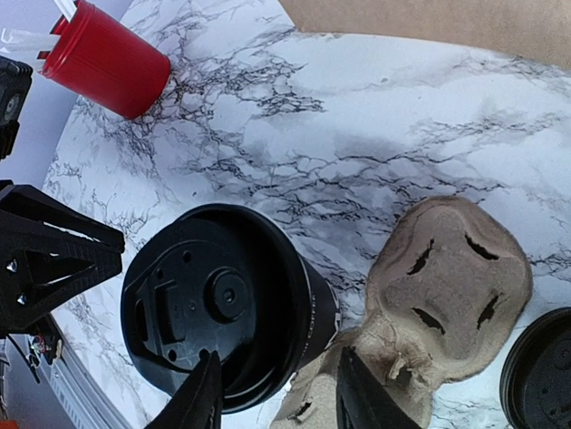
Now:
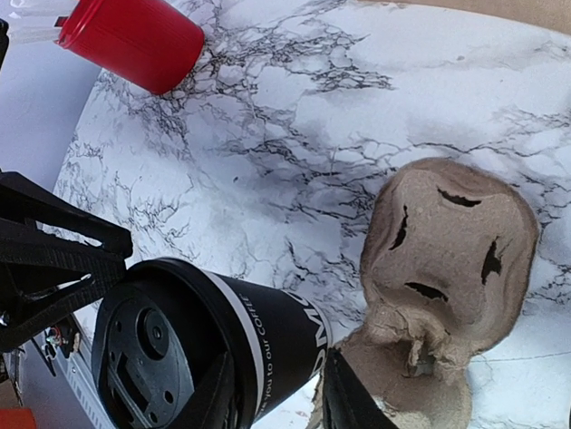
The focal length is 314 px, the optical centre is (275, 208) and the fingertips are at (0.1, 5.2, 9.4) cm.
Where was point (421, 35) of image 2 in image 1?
[352, 62]
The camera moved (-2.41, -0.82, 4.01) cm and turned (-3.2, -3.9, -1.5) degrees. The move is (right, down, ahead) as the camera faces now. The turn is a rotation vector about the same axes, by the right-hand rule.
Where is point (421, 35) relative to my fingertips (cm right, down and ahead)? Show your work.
Match in image 1: (352, 62)
Lens distortion: too large to triangulate
Depth by eye ≈ 19.5 cm
Right of the camera ≈ 11.1 cm
Down from the camera ≈ -13.1 cm
From the fingertips = (right, down, depth) − fingertips = (11.1, -13.1, 19.5) − (0.1, 5.2, 9.4) = (11.0, -18.3, 10.1) cm
Between the fingers? no
